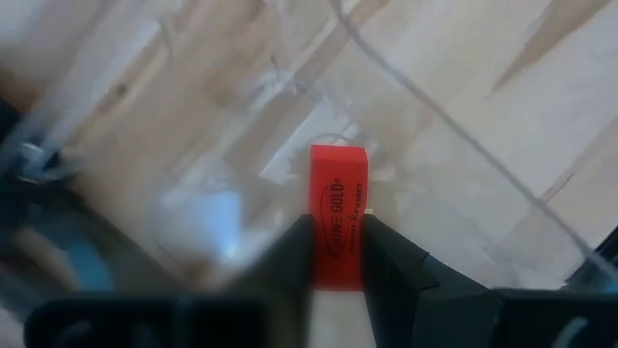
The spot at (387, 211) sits 21.2cm from the camera.
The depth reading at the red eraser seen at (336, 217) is 9.7cm.
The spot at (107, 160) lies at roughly 21.3cm from the camera.
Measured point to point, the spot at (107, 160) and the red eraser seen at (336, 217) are 18.9cm apart.
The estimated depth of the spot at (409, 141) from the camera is 21.0cm.
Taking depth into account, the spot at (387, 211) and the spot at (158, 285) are 16.0cm apart.
